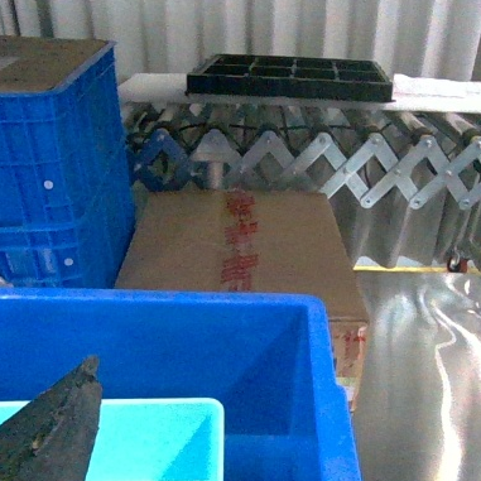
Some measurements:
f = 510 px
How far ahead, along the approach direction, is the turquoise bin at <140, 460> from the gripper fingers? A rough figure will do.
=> 9 in.
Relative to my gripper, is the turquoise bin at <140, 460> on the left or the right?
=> Left.
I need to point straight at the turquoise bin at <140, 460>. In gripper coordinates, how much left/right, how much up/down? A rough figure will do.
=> 5 in to the left and 12 in down.
